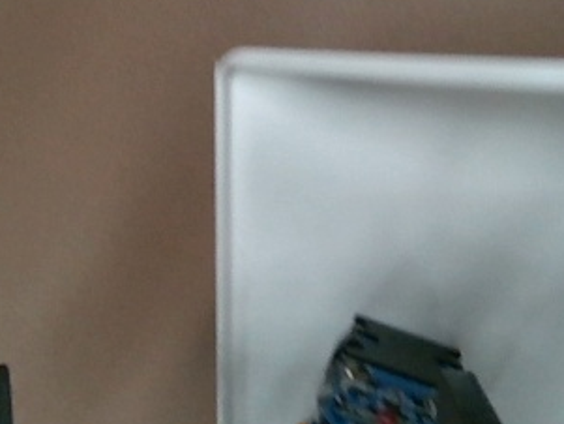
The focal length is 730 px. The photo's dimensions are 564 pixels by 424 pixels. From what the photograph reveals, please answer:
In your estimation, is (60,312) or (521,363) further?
(60,312)

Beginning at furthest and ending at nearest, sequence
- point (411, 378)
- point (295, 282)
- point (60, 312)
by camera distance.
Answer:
point (60, 312), point (295, 282), point (411, 378)

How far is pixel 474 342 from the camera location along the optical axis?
10.67 inches

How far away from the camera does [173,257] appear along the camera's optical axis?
0.309 meters

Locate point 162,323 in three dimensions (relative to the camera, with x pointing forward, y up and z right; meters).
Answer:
(0.318, -0.047, -0.051)

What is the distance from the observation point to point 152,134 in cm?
29.5

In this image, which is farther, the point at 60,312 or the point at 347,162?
the point at 60,312

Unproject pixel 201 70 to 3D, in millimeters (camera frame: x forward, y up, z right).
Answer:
(285, 57, -32)

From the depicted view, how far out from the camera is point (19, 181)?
0.312 meters

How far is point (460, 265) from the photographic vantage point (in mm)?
264

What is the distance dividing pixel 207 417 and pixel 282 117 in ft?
0.463

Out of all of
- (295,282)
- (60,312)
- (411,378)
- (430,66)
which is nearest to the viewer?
(411,378)

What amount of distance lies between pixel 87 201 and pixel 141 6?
86mm

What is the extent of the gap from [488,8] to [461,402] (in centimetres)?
16.9

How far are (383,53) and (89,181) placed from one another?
0.437ft

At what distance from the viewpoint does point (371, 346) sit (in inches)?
9.85

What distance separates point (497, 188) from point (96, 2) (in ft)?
0.562

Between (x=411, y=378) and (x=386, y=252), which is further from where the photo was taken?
(x=386, y=252)

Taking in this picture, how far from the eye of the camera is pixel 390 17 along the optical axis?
0.873 ft

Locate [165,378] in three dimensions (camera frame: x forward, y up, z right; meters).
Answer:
(0.324, -0.071, -0.050)

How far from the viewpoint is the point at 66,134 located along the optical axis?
0.992 feet

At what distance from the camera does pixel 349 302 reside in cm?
27.5

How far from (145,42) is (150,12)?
0.040ft
